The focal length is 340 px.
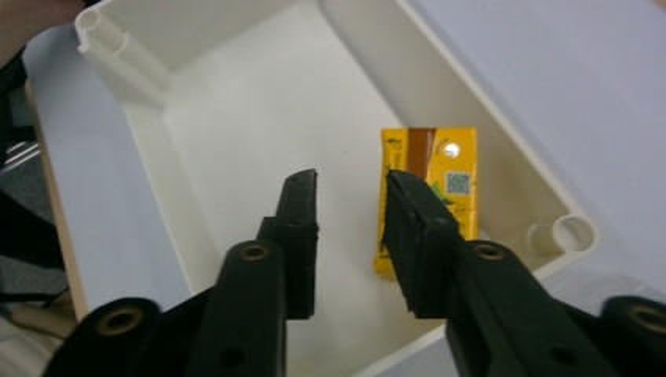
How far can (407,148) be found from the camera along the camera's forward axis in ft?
0.47

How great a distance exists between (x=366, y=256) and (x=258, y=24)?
0.748ft

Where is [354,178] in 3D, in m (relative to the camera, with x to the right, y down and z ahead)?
(0.016, -0.007, 0.256)

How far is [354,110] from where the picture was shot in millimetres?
272

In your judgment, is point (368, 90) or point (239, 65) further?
point (239, 65)

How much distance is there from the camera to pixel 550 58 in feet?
0.86

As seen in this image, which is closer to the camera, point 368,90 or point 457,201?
point 457,201

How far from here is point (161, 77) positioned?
29.5 centimetres

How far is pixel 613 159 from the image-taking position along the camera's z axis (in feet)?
0.76

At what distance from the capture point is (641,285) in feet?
0.68

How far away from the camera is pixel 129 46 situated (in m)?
0.26

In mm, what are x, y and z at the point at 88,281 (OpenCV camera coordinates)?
(-192, 74, 267)

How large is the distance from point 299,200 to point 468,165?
81 millimetres

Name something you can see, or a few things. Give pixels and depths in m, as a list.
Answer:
- yellow carton [465, 161]: 0.138 m
- white tray [236, 142]: 0.280 m

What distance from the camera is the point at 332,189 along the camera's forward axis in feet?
0.84

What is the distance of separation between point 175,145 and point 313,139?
0.389 ft

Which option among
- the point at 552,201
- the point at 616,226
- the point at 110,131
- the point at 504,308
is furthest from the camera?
the point at 110,131

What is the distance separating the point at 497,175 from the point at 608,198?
0.10 metres
